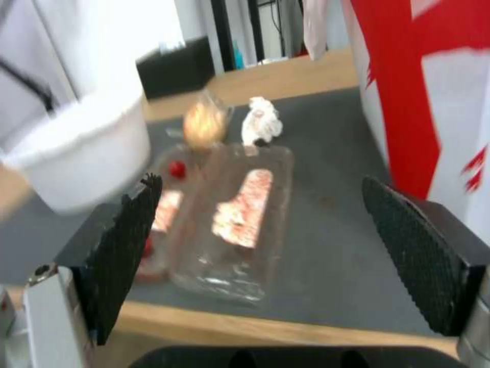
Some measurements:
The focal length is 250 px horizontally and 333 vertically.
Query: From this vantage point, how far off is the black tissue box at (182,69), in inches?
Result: about 29.9in
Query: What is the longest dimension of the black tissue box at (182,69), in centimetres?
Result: about 23.5cm
